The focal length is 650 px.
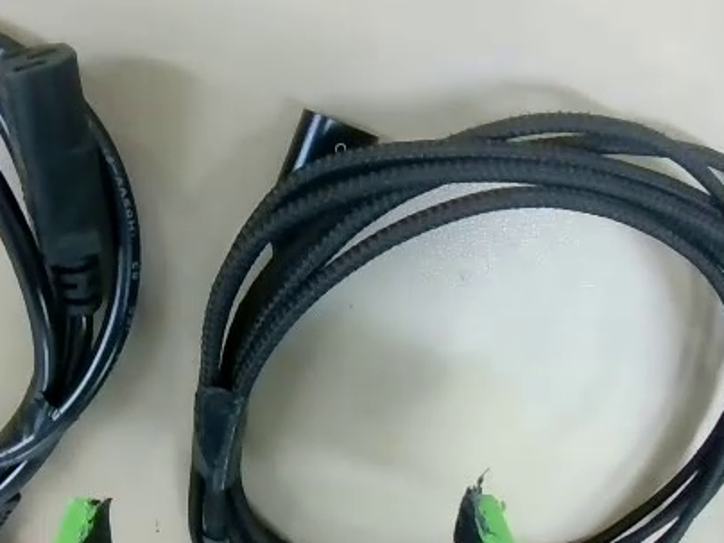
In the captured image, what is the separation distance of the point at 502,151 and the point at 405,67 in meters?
0.03

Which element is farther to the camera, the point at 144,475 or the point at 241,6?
the point at 144,475

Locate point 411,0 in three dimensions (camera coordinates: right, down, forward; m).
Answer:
(0.012, -0.062, 0.140)

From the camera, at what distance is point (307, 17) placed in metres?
0.14

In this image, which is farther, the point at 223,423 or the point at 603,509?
the point at 603,509

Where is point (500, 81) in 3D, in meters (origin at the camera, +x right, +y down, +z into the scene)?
(0.033, -0.045, 0.147)

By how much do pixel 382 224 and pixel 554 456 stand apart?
0.293ft

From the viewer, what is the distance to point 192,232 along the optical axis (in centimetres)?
15.1

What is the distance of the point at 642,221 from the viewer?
134 millimetres

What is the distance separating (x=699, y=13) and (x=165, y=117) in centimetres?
13.7

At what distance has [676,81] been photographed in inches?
5.90

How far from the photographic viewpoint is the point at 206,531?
0.16 metres

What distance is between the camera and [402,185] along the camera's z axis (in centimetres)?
12.8

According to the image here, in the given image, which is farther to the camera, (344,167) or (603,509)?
(603,509)

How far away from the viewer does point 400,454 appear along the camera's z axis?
0.17 metres

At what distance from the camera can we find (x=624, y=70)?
0.486 feet

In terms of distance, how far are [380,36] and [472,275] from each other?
6.1 cm
